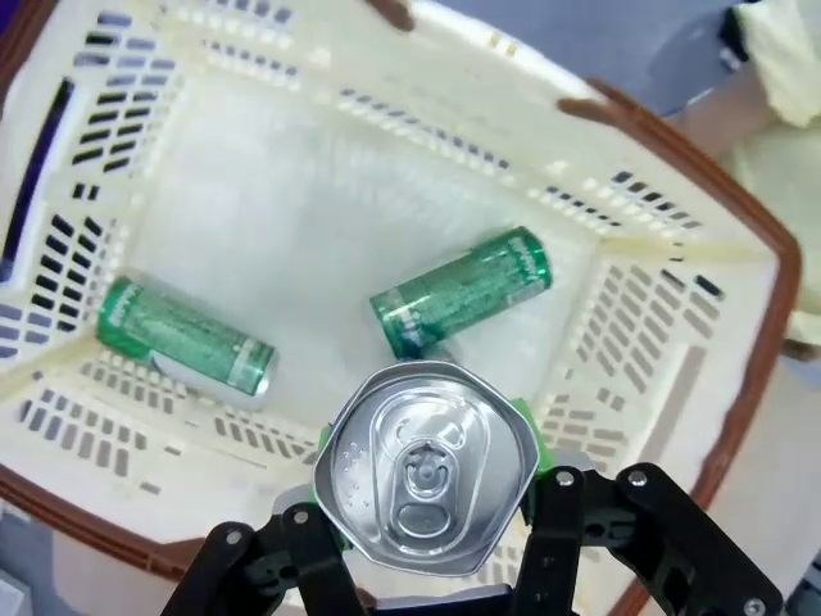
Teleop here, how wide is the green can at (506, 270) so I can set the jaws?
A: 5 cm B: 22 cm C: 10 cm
A
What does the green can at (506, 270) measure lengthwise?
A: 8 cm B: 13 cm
B
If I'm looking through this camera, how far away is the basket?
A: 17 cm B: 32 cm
B
